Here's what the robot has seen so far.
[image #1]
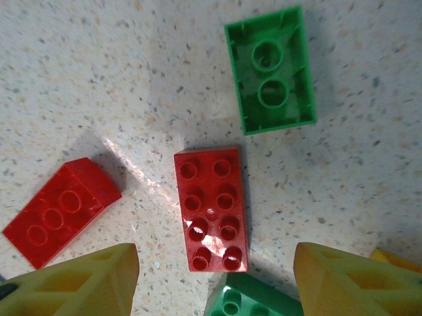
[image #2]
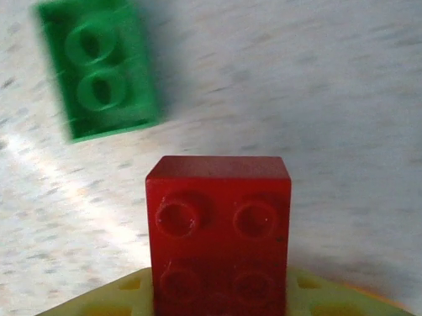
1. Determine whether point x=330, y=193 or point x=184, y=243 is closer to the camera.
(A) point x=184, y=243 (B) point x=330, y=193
A
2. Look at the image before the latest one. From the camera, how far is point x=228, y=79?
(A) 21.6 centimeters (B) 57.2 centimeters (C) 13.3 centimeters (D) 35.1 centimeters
C
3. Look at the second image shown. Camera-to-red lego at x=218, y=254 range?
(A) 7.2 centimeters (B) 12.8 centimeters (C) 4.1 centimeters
A
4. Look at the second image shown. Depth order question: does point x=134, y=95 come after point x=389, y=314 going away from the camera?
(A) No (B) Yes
B
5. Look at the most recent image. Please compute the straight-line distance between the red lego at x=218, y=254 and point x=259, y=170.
2.1 centimeters
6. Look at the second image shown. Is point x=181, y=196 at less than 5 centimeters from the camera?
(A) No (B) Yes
A
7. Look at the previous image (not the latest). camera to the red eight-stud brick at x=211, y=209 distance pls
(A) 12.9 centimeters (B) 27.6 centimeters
A
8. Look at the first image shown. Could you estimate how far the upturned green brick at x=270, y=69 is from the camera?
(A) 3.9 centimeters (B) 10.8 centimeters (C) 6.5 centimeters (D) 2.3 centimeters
B
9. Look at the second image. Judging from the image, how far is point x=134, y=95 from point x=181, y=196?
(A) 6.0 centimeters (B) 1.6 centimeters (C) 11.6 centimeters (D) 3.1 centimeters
A
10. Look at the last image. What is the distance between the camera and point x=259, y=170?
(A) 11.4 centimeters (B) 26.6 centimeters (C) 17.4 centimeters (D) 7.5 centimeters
D
